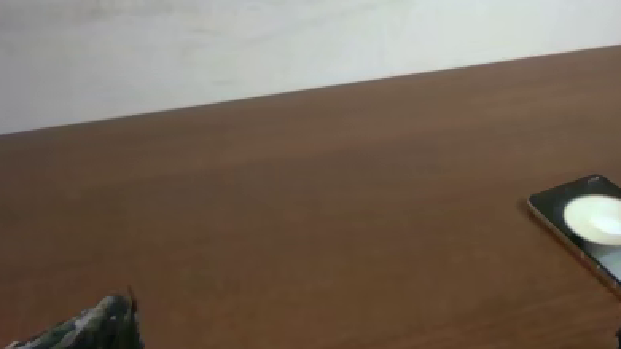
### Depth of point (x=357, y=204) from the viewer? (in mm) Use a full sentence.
The estimated depth of point (x=357, y=204) from the camera is 418 mm.

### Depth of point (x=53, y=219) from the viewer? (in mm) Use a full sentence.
The estimated depth of point (x=53, y=219) from the camera is 469 mm.

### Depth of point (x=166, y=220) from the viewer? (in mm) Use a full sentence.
The estimated depth of point (x=166, y=220) from the camera is 443 mm.

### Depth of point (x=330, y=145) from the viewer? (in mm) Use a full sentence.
The estimated depth of point (x=330, y=145) from the camera is 505 mm.

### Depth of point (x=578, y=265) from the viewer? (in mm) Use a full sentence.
The estimated depth of point (x=578, y=265) from the camera is 321 mm.

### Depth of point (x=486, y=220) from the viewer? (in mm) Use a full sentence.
The estimated depth of point (x=486, y=220) from the camera is 376 mm.

